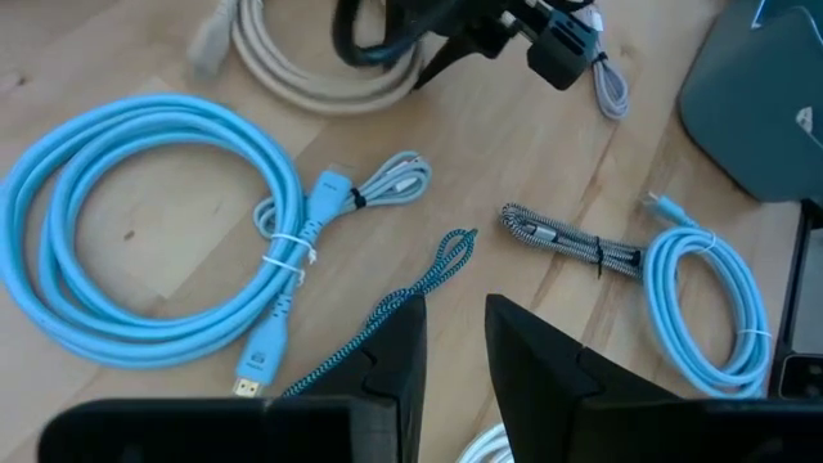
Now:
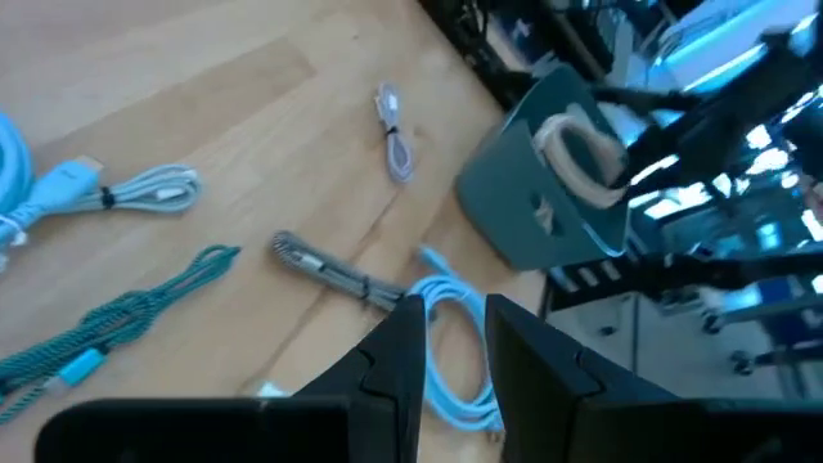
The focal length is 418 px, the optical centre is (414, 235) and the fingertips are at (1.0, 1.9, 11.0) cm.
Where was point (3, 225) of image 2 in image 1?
[298, 246]
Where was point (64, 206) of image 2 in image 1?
[332, 216]
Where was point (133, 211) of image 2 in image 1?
[378, 206]
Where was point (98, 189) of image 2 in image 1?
[350, 193]
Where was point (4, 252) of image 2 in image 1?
[302, 268]
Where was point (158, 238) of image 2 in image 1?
[401, 228]
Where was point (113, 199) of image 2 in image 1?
[365, 201]
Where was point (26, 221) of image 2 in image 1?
[312, 239]
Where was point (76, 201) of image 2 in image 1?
[339, 209]
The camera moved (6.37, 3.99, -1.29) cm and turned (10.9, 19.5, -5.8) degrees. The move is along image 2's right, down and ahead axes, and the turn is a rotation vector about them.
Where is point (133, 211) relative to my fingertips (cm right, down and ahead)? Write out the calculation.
In image 1: (378, 206)
Lens distortion: small
With the camera's turn undone = (378, 206) rotated by (-10.9, -19.5, 5.8) degrees = (223, 276)
Disparity in x = 223 - 133 = 90 px
Pixels from centre = 223 - 414 = -191 px
Depth = (focal length × move right - pixels from centre × move ahead) / disparity = (418 × 6.37 - (-191) × (-1.29)) / 90 = (2662.66 - 246.39) / 90 = 2416.27 / 90 = 26.8 cm
Right of the camera ≈ -18.3 cm
Down from the camera ≈ -1.6 cm
From the fingertips = (right, down, depth) - fingertips = (-18.3, -1.6, 26.8) - (1.0, 1.9, 11.0) = (-19.3, -3.5, 15.8) cm
Between the fingers? no
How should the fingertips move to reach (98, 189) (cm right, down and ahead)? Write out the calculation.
In image 1: (350, 193)
Lens distortion: small
With the camera's turn undone = (350, 193) rotated by (-10.9, -19.5, 5.8) degrees = (191, 258)
Disparity in x = 191 - 98 = 93 px
Pixels from centre = 191 - 414 = -223 px
Depth = (focal length × move right - pixels from centre × move ahead) / disparity = (418 × 6.37 - (-223) × (-1.29)) / 93 = (2662.66 - 287.67) / 93 = 2374.99 / 93 = 25.5 cm
Right of the camera ≈ -19.6 cm
Down from the camera ≈ -2.8 cm
From the fingertips = (right, down, depth) - fingertips = (-19.6, -2.8, 25.5) - (1.0, 1.9, 11.0) = (-20.6, -4.7, 14.5) cm
Between the fingers? no
